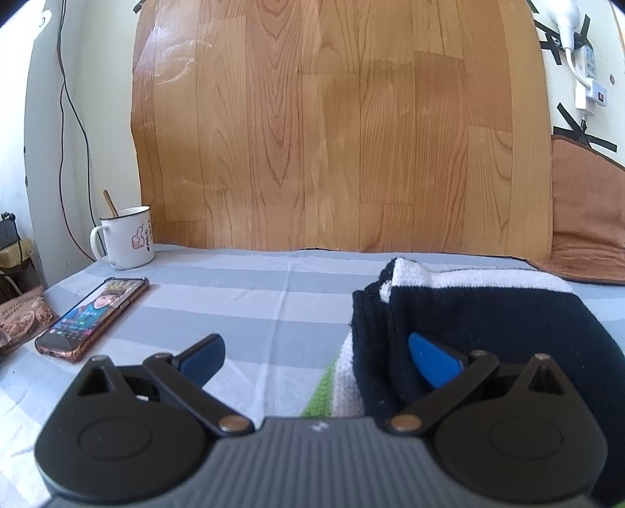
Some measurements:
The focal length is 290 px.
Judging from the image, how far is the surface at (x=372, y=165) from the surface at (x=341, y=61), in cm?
17.7 centimetres.
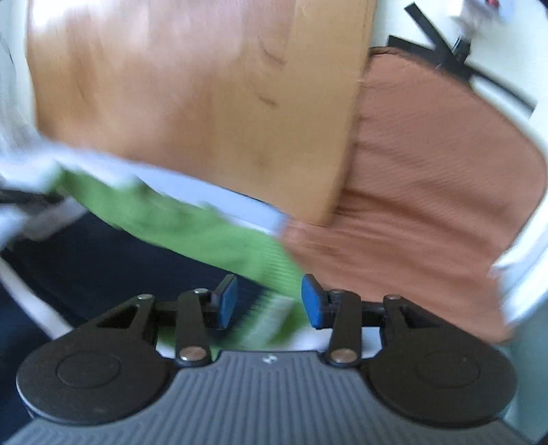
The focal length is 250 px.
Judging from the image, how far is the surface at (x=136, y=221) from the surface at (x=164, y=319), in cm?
25.0 centimetres.
